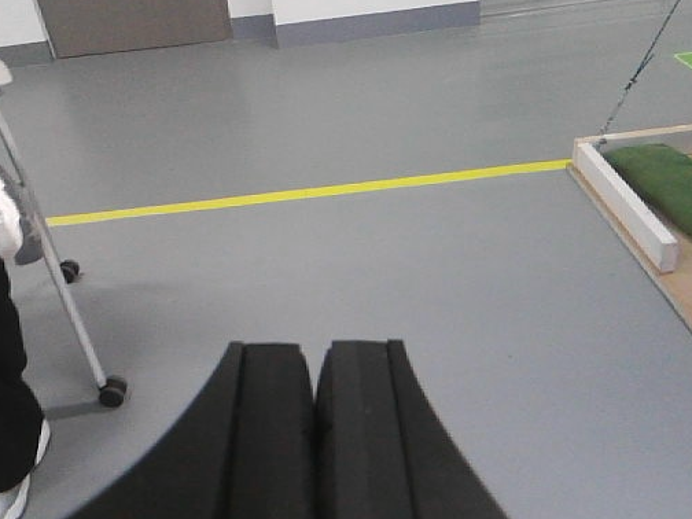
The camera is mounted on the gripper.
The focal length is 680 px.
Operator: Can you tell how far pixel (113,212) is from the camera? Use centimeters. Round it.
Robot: That's 210 centimeters.
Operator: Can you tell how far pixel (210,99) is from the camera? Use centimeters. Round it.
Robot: That's 282 centimeters.
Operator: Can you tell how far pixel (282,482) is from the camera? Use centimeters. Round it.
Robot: That's 9 centimeters.
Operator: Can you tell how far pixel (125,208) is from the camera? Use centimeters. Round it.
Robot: That's 212 centimeters.
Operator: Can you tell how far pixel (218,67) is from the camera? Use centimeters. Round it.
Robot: That's 316 centimeters.
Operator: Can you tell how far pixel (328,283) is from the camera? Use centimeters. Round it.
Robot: That's 168 centimeters.
